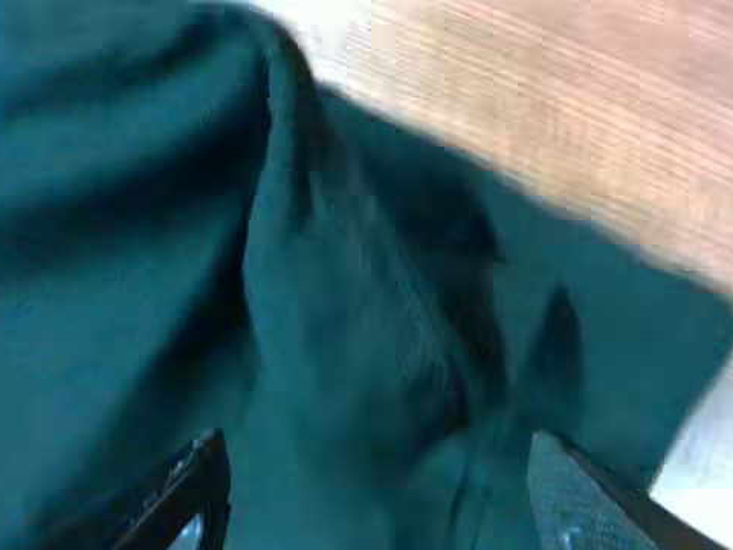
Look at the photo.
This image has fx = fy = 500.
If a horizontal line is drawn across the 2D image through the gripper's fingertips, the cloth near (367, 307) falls above it.
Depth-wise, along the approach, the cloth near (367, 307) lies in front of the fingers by 5.9 cm.
